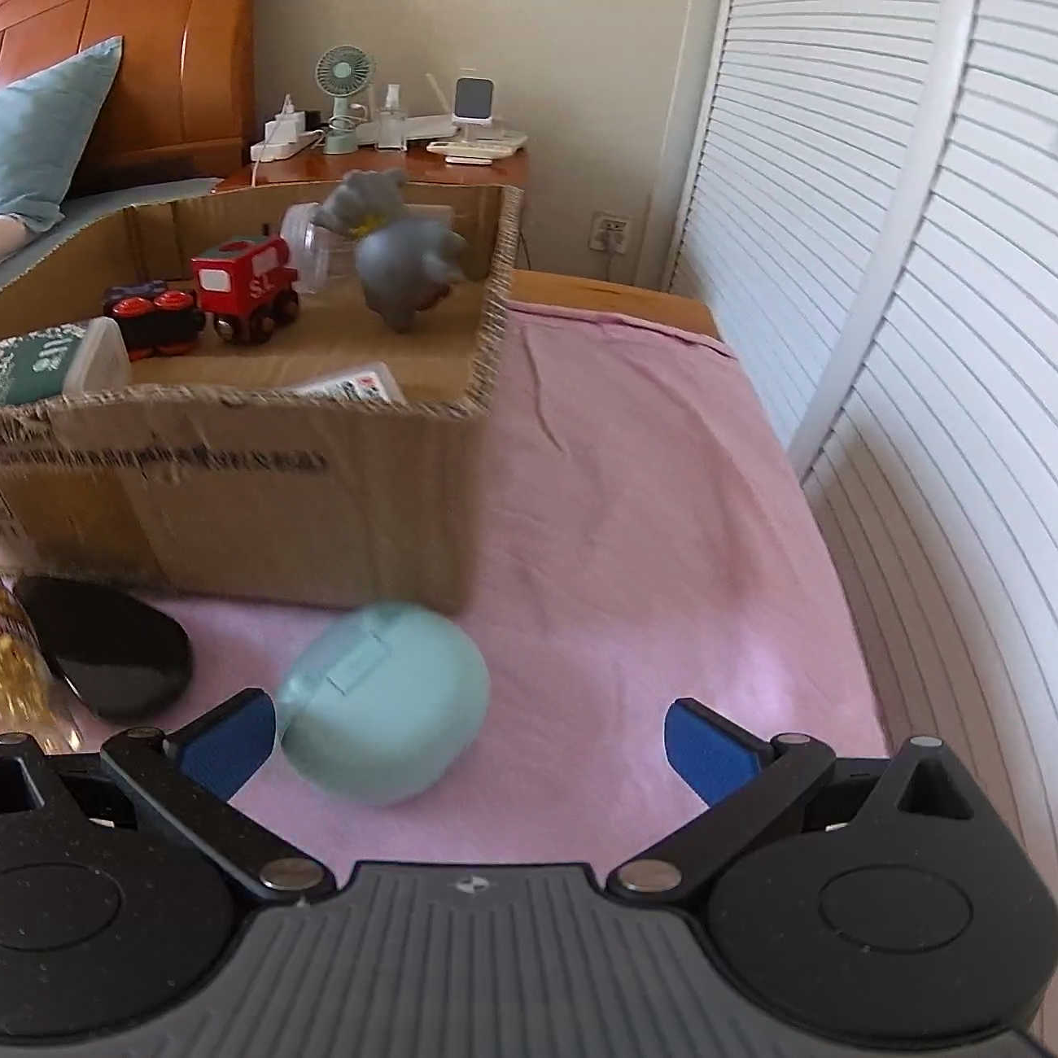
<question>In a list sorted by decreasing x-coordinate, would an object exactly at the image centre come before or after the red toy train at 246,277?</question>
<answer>before</answer>
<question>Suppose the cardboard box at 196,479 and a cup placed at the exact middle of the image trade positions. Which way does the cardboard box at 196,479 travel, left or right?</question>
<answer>right</answer>
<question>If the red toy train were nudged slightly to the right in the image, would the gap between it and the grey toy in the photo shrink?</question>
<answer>yes</answer>
